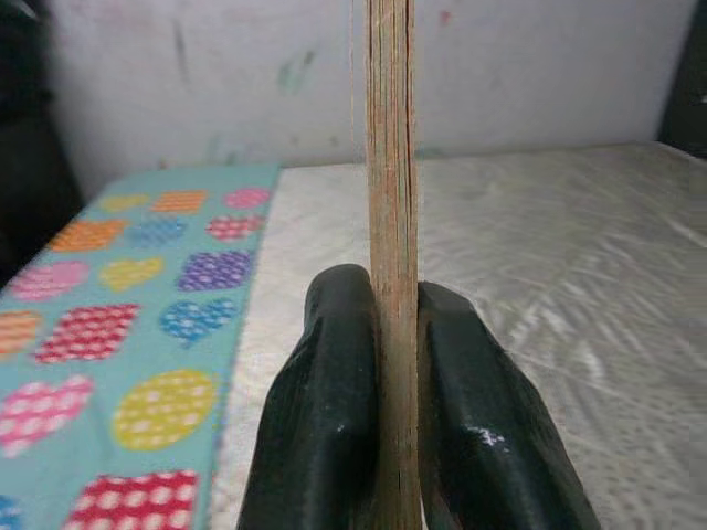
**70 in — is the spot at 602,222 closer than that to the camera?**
Yes

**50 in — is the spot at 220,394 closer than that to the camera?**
Yes

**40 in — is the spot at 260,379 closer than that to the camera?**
Yes

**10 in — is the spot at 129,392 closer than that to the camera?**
No

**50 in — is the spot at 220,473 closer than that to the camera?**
Yes

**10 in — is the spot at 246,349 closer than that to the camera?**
No

